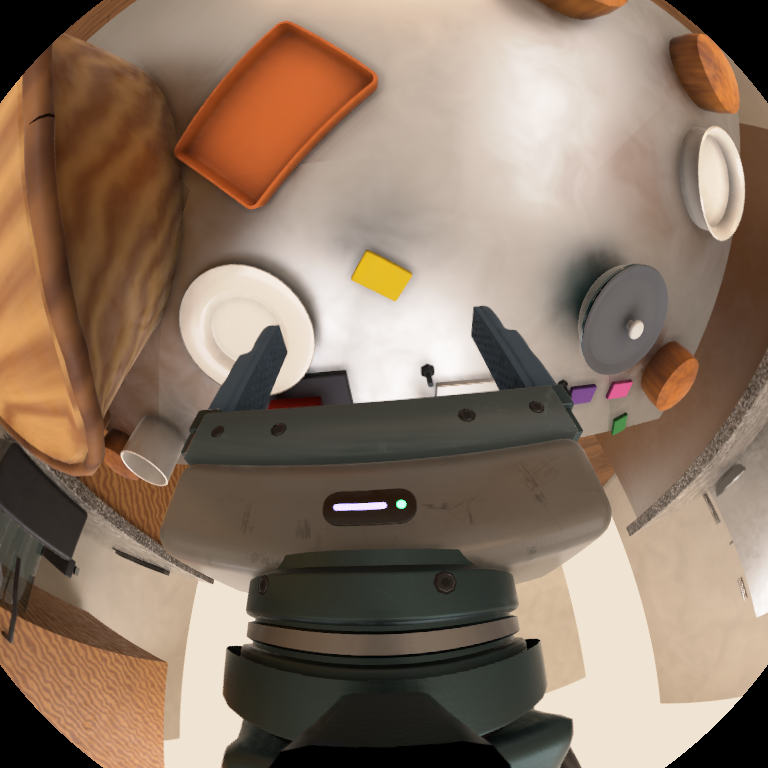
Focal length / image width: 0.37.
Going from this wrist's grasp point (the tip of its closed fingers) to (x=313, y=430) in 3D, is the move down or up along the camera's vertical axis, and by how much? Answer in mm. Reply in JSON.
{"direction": "down", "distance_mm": 44}

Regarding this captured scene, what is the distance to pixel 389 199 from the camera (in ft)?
0.638

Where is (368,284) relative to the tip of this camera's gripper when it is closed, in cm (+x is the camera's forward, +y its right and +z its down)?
(7.3, -0.9, -5.3)

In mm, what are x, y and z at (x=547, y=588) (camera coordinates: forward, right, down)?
(3820, 3086, 3860)

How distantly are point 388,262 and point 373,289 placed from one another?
27 millimetres

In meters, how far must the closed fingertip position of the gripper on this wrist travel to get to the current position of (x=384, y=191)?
0.123

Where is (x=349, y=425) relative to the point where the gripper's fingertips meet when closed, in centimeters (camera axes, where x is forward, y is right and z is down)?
(-8.8, -0.5, 4.2)

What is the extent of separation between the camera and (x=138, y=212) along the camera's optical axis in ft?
0.390

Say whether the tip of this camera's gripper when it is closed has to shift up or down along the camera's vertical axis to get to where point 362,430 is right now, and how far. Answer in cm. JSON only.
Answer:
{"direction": "down", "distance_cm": 4.3}

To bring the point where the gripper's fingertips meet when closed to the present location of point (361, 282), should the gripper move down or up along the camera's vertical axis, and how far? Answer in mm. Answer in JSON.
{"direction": "up", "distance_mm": 54}

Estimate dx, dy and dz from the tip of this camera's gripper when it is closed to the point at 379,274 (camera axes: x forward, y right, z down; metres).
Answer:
(0.068, 0.000, -0.060)

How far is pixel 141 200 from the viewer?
11.7 cm

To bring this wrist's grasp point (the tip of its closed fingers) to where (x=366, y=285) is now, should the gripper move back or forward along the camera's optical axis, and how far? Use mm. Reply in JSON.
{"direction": "forward", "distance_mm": 74}

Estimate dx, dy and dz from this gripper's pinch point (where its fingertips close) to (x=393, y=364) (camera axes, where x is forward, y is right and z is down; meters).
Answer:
(0.137, 0.014, 0.011)

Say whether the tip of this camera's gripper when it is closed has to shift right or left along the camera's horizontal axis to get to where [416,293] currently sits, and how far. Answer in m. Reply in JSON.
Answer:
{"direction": "right", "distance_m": 0.033}

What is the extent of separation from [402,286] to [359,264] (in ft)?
0.136

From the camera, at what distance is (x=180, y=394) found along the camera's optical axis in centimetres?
31.8

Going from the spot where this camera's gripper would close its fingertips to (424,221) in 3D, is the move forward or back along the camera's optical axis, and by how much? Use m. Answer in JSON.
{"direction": "forward", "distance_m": 0.046}

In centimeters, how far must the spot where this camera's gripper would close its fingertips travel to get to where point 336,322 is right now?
11.5

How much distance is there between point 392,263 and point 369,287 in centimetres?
2.9
